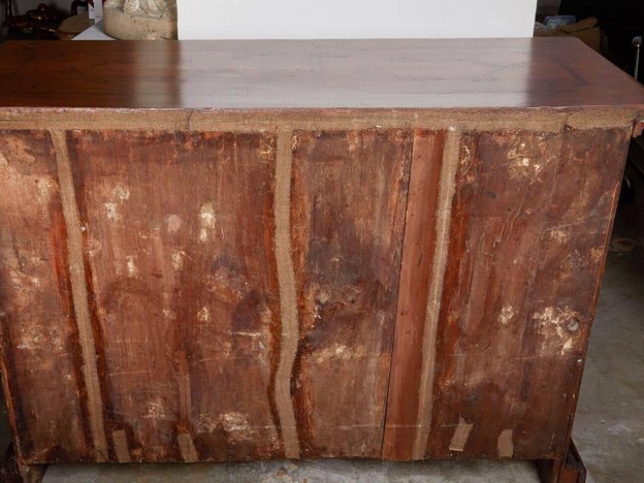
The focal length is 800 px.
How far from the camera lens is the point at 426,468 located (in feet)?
7.10

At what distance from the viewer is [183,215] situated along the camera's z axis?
1.67 metres

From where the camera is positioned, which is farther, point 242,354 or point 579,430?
point 579,430

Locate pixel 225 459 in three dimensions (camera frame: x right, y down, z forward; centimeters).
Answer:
(-24, 55, 201)

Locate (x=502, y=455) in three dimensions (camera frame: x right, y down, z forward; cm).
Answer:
(45, 54, 202)

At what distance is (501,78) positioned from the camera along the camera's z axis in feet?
5.89

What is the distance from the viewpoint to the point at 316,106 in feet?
5.15

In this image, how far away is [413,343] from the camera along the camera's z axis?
73.1 inches

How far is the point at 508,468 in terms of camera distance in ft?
7.13

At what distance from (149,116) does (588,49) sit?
118cm

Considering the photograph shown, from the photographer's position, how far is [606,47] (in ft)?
15.1

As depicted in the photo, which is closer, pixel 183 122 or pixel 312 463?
pixel 183 122

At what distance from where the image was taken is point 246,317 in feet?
5.93

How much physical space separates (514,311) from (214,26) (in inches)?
43.5

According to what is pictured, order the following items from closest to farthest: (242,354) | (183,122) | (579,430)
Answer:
(183,122) < (242,354) < (579,430)

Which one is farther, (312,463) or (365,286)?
(312,463)

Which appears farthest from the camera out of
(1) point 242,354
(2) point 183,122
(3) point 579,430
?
(3) point 579,430

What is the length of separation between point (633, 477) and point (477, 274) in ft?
2.76

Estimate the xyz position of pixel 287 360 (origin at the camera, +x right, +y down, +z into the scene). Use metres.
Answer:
(-0.08, 0.28, 1.87)

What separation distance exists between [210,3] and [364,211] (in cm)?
84

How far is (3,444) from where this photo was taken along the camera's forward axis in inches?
86.8

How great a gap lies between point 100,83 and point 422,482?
4.23 feet

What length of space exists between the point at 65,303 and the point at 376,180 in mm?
737
